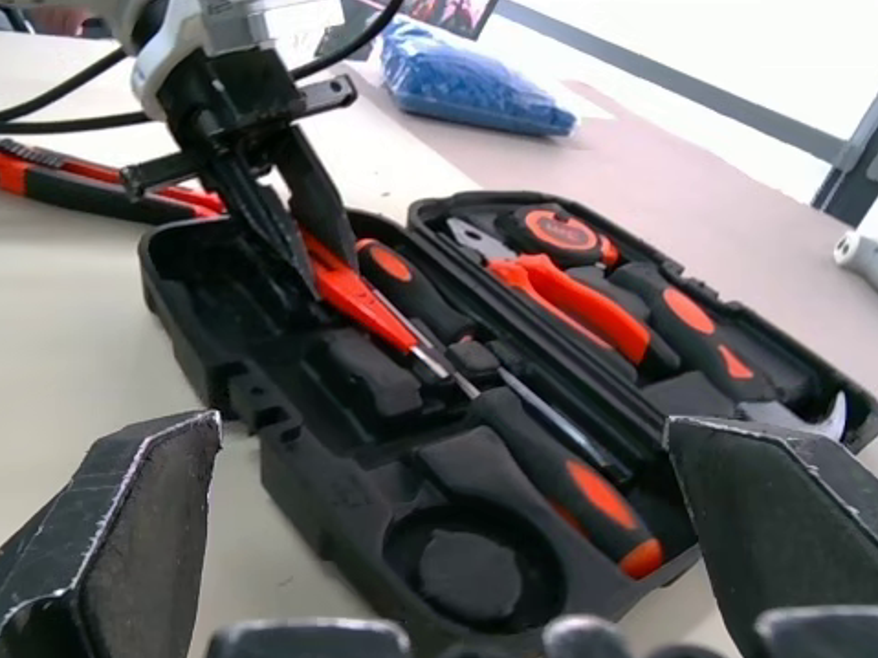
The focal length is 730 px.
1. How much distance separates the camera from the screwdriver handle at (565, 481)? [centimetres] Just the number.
25.4
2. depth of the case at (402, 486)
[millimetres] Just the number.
250
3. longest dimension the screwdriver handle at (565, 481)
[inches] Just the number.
3.5
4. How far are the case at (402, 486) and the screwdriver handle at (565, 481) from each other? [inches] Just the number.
2.3
